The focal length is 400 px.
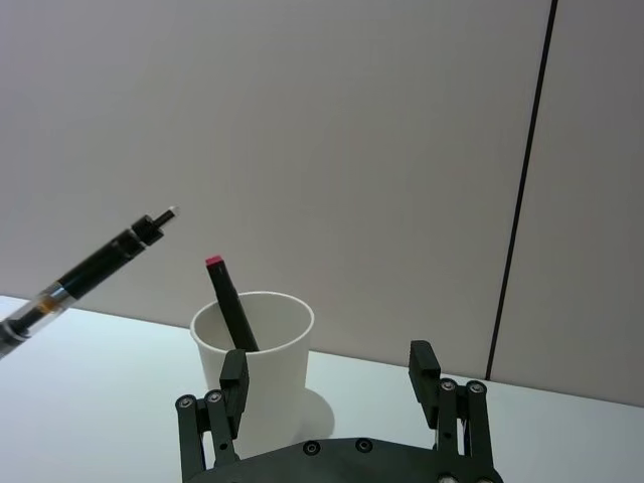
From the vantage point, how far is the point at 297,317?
32.3 centimetres

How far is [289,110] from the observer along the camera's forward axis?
1.176 ft

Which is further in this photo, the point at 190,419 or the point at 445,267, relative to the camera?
the point at 445,267

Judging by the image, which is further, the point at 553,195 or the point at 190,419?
the point at 553,195

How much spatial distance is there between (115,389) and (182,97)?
299 mm

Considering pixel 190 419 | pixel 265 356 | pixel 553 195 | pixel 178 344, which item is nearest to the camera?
pixel 190 419

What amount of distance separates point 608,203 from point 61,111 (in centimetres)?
53.8

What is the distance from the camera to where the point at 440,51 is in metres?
0.307

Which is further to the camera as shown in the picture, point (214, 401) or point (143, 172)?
point (143, 172)

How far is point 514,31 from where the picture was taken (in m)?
0.288

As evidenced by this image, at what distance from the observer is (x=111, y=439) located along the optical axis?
33.8cm

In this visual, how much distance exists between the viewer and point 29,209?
500mm

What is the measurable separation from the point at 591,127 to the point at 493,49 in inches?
3.66

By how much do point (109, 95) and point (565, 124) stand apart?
425 millimetres

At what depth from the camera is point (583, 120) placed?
0.962 feet

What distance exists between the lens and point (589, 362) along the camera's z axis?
1.157ft

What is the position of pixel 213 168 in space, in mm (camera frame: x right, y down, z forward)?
(-107, -75, 402)

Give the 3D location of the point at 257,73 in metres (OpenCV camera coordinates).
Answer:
(-0.055, -0.151, 0.356)

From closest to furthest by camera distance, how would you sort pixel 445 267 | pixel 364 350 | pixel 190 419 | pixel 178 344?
pixel 190 419, pixel 445 267, pixel 364 350, pixel 178 344

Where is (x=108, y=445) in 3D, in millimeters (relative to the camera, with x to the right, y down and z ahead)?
(-178, 173, 332)

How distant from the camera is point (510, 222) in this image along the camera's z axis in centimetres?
33.4

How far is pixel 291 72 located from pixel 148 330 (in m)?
0.349

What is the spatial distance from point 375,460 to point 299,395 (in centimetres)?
20.9
